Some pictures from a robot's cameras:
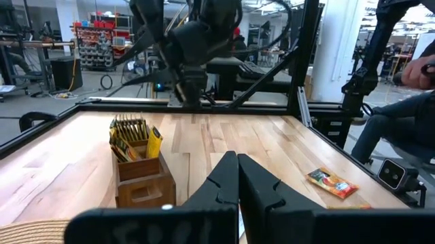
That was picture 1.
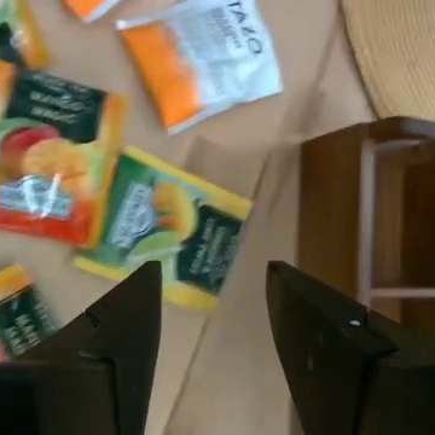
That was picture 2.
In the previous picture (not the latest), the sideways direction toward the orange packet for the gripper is right.
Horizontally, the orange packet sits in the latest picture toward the left.
